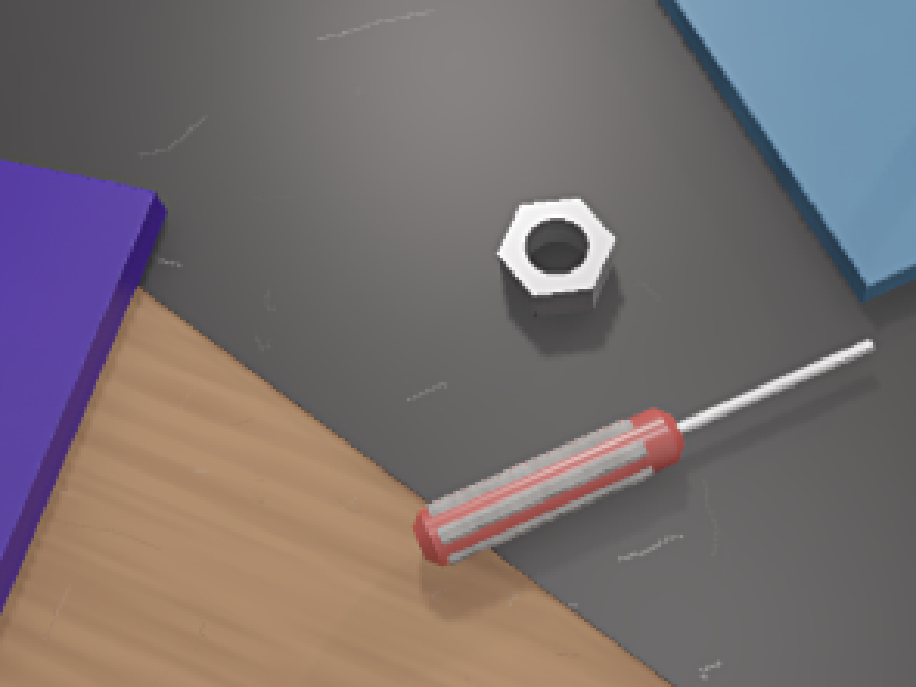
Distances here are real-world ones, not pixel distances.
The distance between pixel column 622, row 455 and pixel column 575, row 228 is 6.3 centimetres.
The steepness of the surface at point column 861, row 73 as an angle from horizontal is 0°.
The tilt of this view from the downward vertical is 24°.
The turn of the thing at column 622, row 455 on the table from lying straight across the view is 23°.
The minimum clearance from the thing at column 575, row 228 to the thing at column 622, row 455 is 3.3 centimetres.
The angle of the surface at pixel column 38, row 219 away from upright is 90°.
